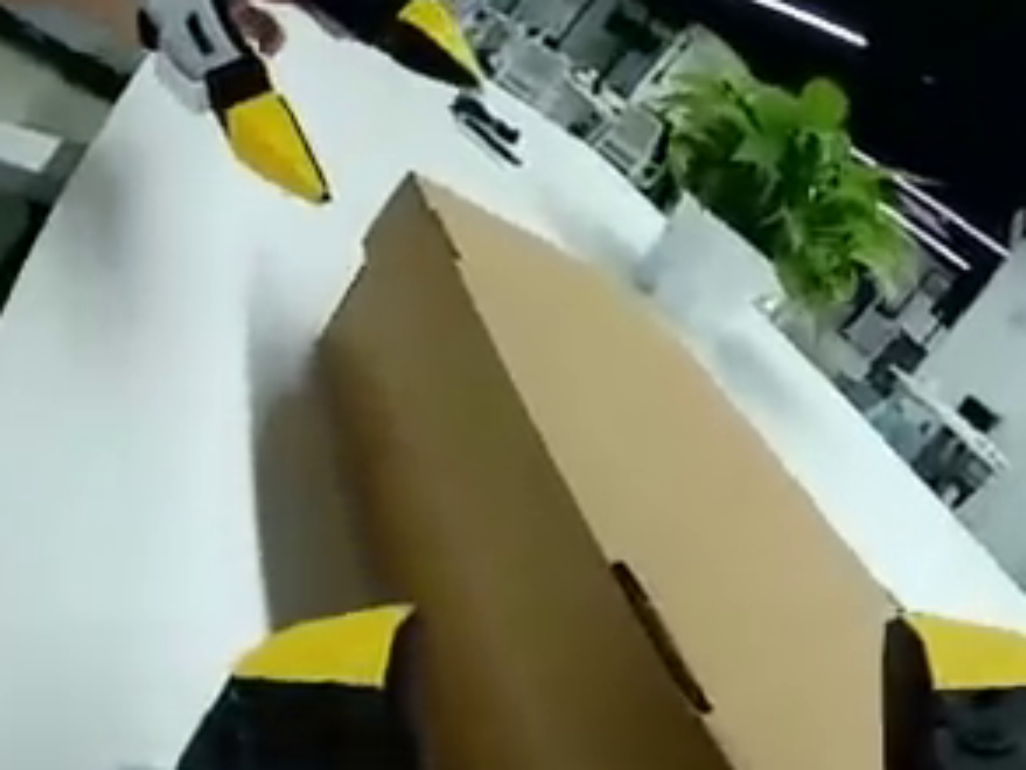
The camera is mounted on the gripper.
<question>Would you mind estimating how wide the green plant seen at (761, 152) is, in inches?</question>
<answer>6.9 in</answer>
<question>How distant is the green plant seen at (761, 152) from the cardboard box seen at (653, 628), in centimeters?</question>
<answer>70.5 cm</answer>
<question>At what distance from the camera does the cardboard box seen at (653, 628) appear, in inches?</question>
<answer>5.6 in</answer>
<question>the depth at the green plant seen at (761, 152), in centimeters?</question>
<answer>79.3 cm</answer>
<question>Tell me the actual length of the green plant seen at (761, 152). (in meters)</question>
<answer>0.304 m</answer>
